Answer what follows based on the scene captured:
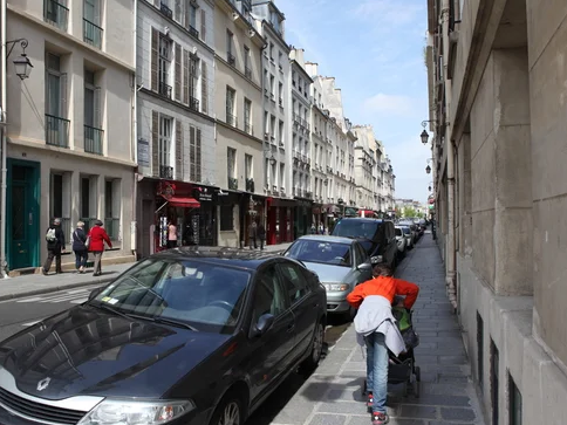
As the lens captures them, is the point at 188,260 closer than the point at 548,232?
No

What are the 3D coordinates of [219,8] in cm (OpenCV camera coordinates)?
(-388, -1235, 2962)

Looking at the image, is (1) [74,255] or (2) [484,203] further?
(1) [74,255]

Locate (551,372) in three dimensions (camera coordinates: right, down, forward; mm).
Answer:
(1141, 685, 2115)

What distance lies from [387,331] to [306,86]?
48.2m

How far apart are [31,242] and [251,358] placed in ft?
46.5

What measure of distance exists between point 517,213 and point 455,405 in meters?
2.08

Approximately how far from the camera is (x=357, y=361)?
256 inches

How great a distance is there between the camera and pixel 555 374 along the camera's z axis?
2.08 meters

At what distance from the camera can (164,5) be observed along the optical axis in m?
23.6

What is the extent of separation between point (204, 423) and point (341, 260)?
290 inches

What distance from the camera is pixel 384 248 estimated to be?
1569 centimetres

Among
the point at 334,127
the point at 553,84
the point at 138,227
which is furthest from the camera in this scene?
the point at 334,127

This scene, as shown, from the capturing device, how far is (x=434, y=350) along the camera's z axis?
23.2 ft

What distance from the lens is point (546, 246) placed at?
2381 mm

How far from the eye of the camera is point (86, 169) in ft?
59.8

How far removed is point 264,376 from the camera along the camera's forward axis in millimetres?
4281

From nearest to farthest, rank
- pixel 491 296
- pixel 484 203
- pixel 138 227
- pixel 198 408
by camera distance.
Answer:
pixel 198 408
pixel 491 296
pixel 484 203
pixel 138 227

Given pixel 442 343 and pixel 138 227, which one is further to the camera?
pixel 138 227

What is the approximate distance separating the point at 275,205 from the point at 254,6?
54.1 ft

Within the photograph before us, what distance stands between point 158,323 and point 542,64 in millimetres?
3245

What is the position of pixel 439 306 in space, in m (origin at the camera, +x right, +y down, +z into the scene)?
(3.41, 2.05, 10.76)

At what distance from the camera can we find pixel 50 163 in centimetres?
1649
